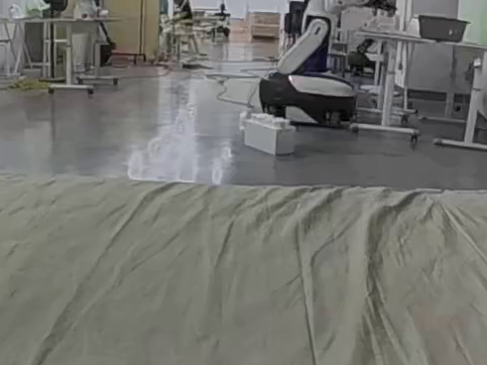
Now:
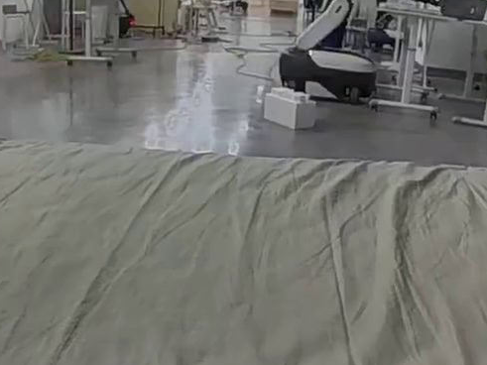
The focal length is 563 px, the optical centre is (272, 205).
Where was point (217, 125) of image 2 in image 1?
[201, 152]
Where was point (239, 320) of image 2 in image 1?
[206, 354]
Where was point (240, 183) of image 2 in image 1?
[212, 213]
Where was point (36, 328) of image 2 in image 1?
[1, 364]
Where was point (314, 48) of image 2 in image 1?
[294, 72]
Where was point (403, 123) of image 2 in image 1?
[383, 146]
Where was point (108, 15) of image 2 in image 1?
[89, 43]
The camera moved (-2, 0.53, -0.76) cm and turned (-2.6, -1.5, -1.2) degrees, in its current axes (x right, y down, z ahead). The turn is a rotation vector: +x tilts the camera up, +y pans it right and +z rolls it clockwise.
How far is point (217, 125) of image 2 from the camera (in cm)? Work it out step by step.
In image 1: (201, 152)
Lens distortion: small
With the camera's turn undone = (201, 152) rotated by (2.6, 1.5, 1.2) degrees = (217, 125)
Disparity in x = 217 - 217 = 0 px, too small to triangulate
Depth by eye: about 336.6 cm
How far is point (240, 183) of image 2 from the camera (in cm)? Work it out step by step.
In image 1: (212, 213)
Lens distortion: small
With the camera's turn undone = (212, 213) rotated by (2.6, 1.5, 1.2) degrees = (227, 186)
Disparity in x = 227 - 240 = -13 px
Pixels from centre = 227 - 272 = -45 px
Depth = (focal length * move right - pixels from centre * move ahead) / disparity = (563 * (-2) - (-45) * (-0.76)) / (-13) = (-1126 - 34.2) / (-13) = -1160.2 / (-13) = 89.2 cm
